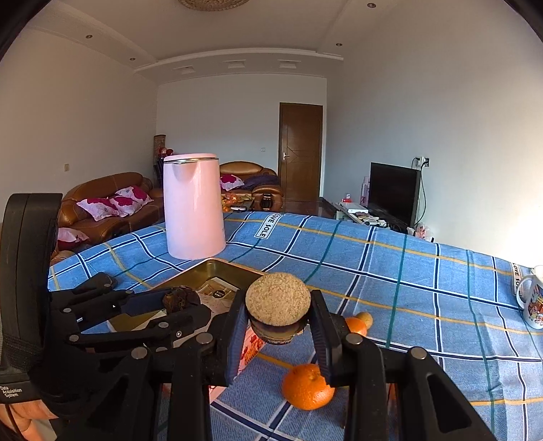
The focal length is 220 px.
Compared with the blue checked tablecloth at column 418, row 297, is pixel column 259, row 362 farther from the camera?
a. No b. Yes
a.

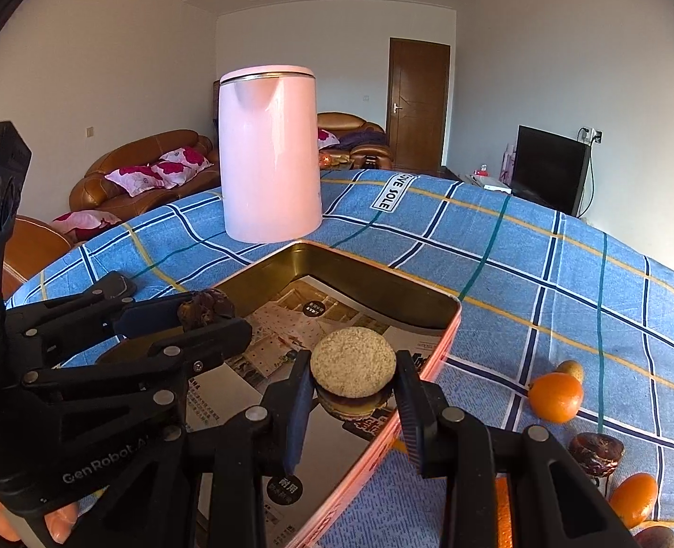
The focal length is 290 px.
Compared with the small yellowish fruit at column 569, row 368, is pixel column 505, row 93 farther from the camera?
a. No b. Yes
b.

